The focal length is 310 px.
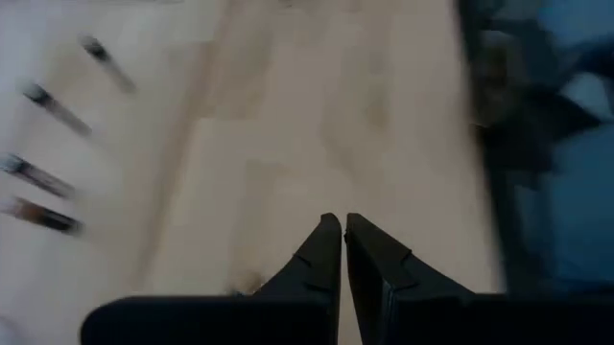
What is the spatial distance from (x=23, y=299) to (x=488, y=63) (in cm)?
32.1

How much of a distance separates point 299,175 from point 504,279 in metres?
0.129

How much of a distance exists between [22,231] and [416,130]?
0.876 feet

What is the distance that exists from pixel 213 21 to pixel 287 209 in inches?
7.52

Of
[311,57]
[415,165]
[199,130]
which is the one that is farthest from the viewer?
[311,57]

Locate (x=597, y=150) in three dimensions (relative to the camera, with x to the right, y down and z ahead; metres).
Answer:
(0.147, -0.012, 0.157)

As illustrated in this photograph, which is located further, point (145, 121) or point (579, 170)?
point (145, 121)

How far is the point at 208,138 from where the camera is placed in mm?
220

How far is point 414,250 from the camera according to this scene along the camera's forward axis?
17.5 centimetres

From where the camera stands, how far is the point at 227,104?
23.1 cm

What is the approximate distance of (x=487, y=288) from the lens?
0.163 metres

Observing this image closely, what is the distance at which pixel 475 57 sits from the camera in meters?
0.234

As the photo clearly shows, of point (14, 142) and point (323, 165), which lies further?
point (14, 142)

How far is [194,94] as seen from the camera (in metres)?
0.238

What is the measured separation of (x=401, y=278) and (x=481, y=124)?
0.178 meters

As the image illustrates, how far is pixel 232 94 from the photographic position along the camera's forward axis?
0.235 meters

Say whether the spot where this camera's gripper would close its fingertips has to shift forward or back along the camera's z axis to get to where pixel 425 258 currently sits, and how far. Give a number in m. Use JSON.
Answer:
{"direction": "forward", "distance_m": 0.063}

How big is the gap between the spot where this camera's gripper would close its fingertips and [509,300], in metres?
0.076

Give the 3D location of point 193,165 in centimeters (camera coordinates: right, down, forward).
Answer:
(-7.9, -0.7, 21.1)

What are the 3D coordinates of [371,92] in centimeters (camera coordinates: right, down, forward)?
(4.6, -6.0, 22.6)

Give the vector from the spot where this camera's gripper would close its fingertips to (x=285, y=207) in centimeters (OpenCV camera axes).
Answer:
(-2.5, 0.1, 8.3)

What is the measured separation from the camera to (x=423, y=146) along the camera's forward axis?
204mm

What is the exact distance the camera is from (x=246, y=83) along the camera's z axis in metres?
0.239

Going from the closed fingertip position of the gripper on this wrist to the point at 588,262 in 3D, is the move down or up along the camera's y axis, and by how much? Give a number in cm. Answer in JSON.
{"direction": "down", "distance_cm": 2.5}

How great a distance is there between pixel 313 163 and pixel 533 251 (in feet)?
0.442

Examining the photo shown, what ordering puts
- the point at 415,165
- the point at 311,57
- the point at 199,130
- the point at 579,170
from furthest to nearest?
the point at 311,57 → the point at 199,130 → the point at 415,165 → the point at 579,170

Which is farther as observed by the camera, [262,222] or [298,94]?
[298,94]
